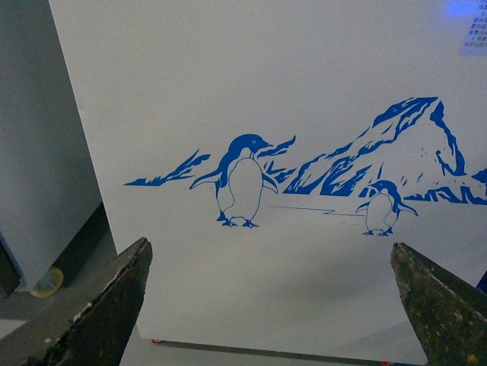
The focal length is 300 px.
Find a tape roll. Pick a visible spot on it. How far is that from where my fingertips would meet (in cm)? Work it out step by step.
Where the fingertips would meet: at (269, 251), depth: about 10.2 cm
Tape roll: at (47, 283), depth: about 65.4 cm
Ahead = object depth - fingertip depth = 65.4 - 10.2 = 55.2 cm
Right of the fingertips: about -43.4 cm
Down from the fingertips: about 18.7 cm
Straight-line distance = sqrt(ahead^2 + right^2 + down^2) = sqrt(55.2^2 + (-43.4)^2 + 18.7^2) = 72.7 cm
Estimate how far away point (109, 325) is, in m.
0.07
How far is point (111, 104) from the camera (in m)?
0.33
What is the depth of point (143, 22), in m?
0.28
